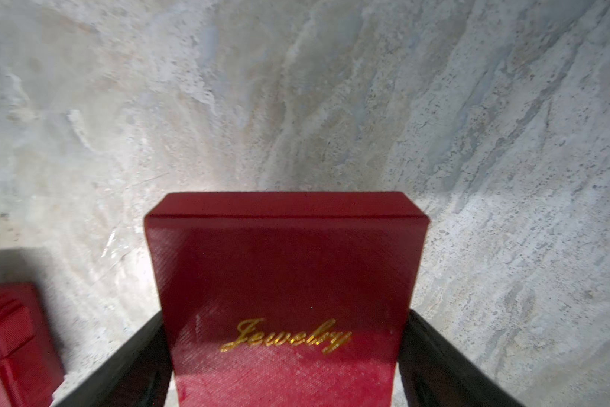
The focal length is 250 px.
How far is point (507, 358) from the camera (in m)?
0.161
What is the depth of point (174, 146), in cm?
14.5
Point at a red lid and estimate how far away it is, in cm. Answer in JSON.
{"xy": [284, 269], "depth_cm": 7.0}
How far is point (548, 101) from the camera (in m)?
0.127
